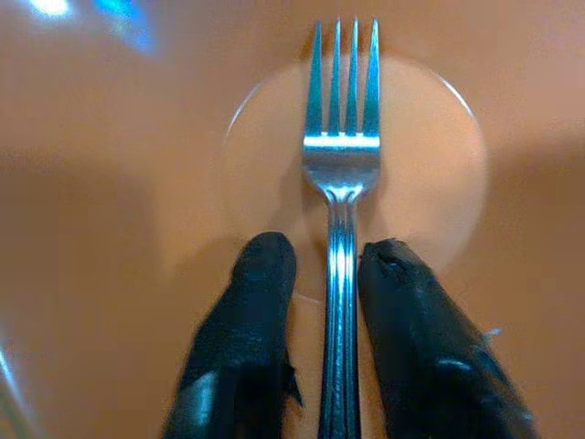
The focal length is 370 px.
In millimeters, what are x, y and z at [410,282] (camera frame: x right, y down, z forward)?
(23, 13, 74)

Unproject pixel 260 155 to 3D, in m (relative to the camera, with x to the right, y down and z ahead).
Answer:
(-0.012, -0.021, 0.124)

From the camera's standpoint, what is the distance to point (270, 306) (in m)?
0.071

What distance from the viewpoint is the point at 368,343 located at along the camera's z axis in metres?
0.087

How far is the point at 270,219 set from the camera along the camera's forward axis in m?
0.120

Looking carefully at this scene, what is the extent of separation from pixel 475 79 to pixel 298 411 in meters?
0.110

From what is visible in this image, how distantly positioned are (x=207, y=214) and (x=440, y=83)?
0.282ft

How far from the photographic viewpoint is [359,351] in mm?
88

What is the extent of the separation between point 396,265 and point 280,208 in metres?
0.050

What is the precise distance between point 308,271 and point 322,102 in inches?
2.07

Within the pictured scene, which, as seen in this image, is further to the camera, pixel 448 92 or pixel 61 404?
pixel 448 92

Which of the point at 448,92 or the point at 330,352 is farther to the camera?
the point at 448,92

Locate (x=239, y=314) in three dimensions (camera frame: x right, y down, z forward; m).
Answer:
(-0.010, 0.017, 0.067)

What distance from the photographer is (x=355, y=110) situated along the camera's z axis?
0.116 meters

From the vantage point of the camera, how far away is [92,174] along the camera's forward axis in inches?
4.40

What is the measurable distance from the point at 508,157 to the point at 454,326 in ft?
0.246

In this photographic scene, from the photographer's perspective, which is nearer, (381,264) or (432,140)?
(381,264)

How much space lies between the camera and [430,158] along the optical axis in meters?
0.119

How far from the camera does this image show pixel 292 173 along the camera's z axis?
0.122 metres

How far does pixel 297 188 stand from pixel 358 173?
21mm

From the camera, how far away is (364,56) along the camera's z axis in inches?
4.73
